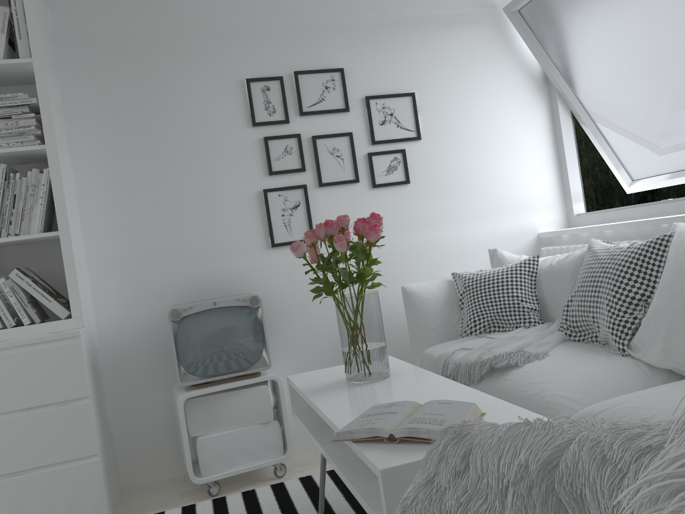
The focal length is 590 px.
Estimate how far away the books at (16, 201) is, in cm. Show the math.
Edges: (20, 173), (11, 236)
True size ≈ 28.5 cm
Size in the image = √((20 - 11)² + (236 - 173)²) = 64 px
Distance from the camera = focal length · true size / size in the image = 590 · 28.5 / 64 = 262.7 cm
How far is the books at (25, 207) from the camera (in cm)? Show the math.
Edges: (27, 171), (23, 235)
True size ≈ 28.6 cm
Size in the image = √((27 - 23)² + (235 - 171)²) = 64 px
Distance from the camera = focal length · true size / size in the image = 590 · 28.6 / 64 = 263.7 cm
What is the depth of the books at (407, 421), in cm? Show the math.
Edges: (332, 440), (484, 414)
True size ≈ 39.2 cm
Size in the image = √((484 - 332)² + (440 - 414)²) = 154 px
Distance from the camera = focal length · true size / size in the image = 590 · 39.2 / 154 = 150.2 cm
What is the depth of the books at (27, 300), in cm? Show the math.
Edges: (9, 277), (42, 322)
True size ≈ 24.6 cm
Size in the image = √((42 - 9)² + (322 - 277)²) = 56 px
Distance from the camera = focal length · true size / size in the image = 590 · 24.6 / 56 = 259.2 cm
